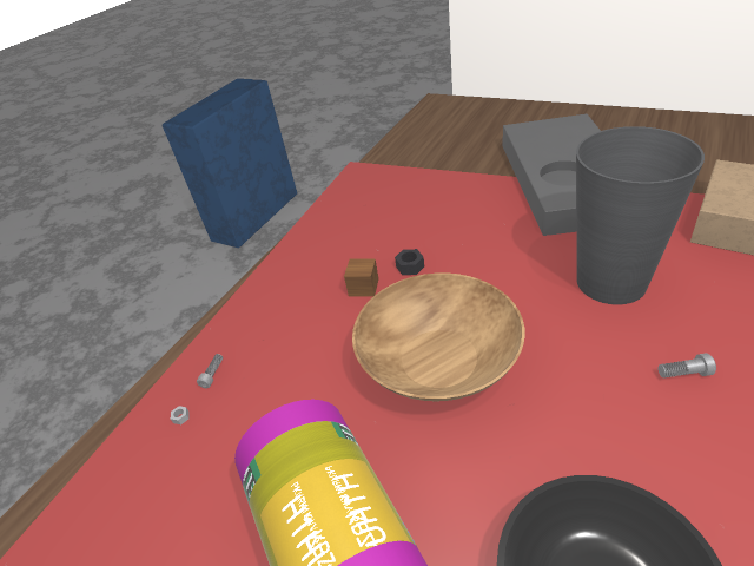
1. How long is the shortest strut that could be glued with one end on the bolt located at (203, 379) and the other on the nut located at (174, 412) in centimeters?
1.8
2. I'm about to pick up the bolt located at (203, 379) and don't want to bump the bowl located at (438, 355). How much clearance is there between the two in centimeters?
9.8
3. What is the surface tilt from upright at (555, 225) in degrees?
0
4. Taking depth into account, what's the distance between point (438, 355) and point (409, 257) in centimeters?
10.3
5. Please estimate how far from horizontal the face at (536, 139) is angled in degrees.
0
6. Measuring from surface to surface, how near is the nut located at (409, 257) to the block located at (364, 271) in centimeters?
1.7
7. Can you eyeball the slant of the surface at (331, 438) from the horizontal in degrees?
36
